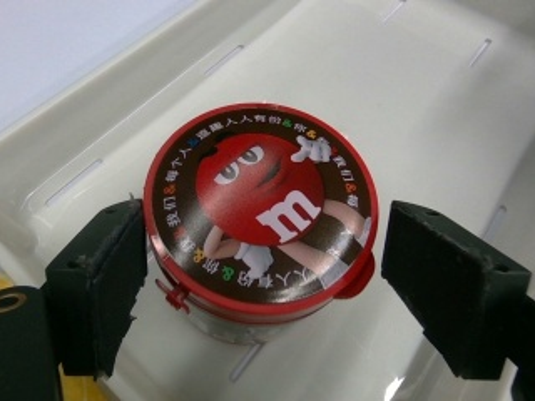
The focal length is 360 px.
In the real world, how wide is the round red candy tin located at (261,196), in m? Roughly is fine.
About 0.05 m, judging by the image.
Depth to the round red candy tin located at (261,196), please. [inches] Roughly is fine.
Close to 3 in.
